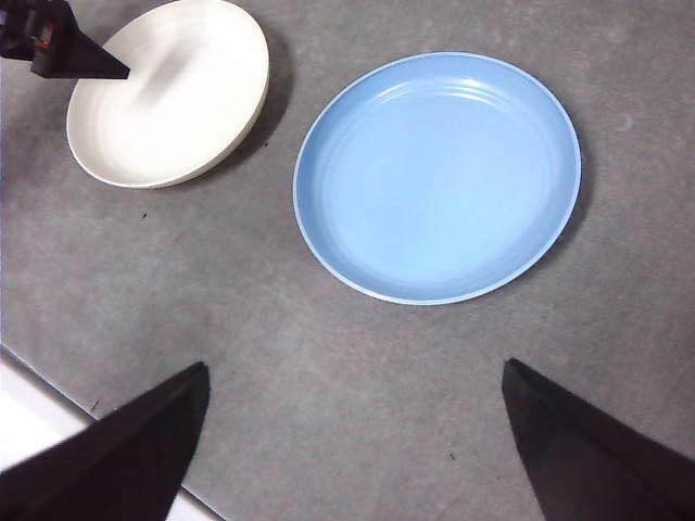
Operator: Planning a pinch grasp: is the blue plate at (x=437, y=177) narrower than the 50 centimetres finger gap? Write 1 for yes and 0 for no.
Robot: 1
Operator: ok so the blue plate at (x=437, y=177) and the white plate at (x=174, y=91), which one is further away from the camera in this shot
Reply in plain English.
Robot: Of the pair the blue plate at (x=437, y=177) and the white plate at (x=174, y=91), the one farther out is the white plate.
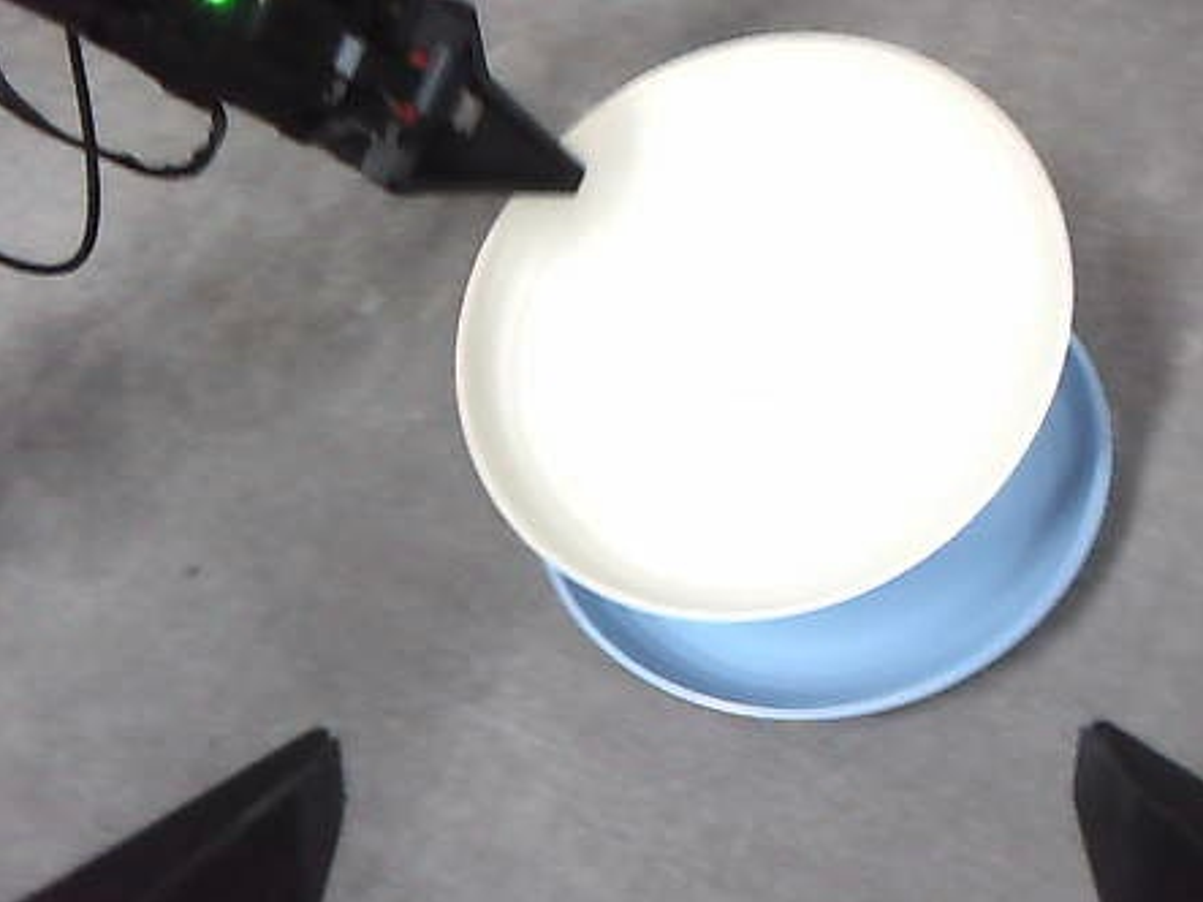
Operator: Planning a pinch grasp: is the white plate at (x=767, y=324) narrower than the 36 centimetres finger gap? Write 1 for yes and 0 for no.
Robot: 1
